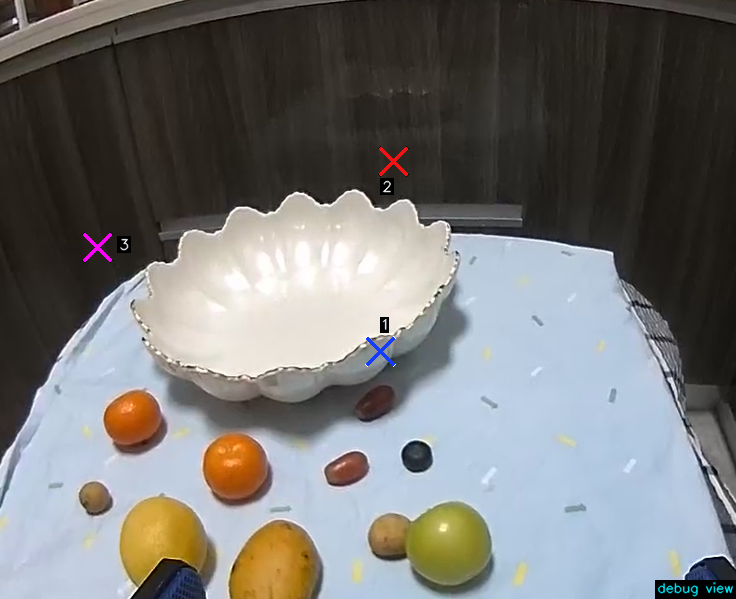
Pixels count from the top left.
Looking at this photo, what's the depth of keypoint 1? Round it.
Around 0.40 m

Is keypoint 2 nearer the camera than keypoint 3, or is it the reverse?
Keypoint 2

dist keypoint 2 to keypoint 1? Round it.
Around 0.47 m

